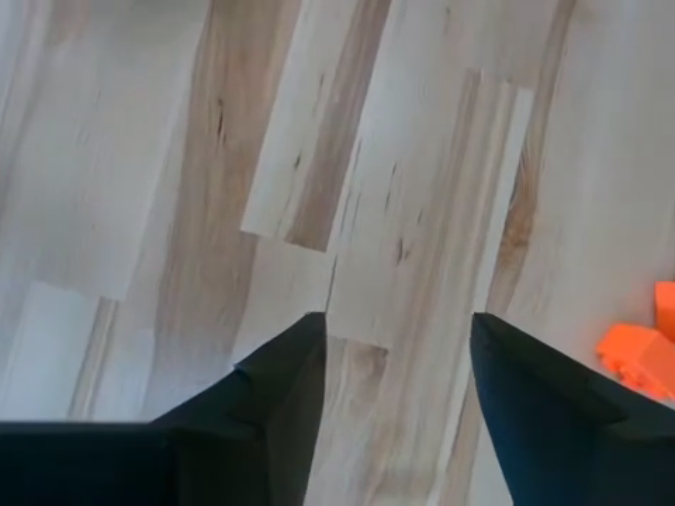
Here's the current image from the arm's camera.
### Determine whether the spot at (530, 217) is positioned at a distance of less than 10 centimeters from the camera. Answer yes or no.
no

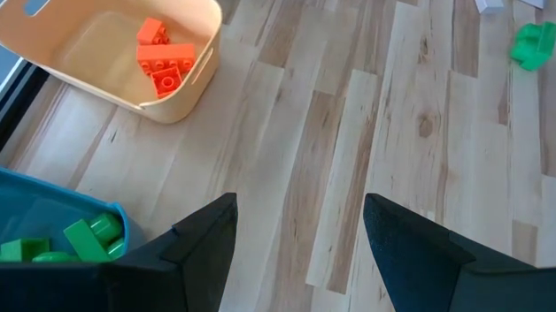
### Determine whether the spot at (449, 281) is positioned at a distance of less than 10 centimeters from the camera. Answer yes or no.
yes

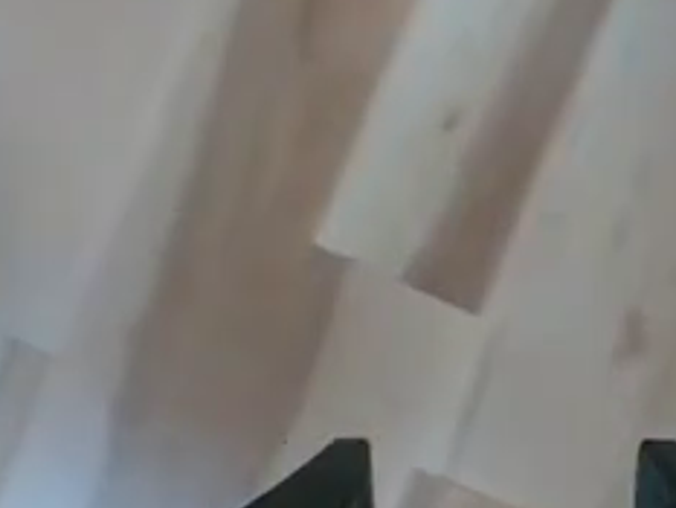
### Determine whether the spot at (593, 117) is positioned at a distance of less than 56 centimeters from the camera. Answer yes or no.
yes

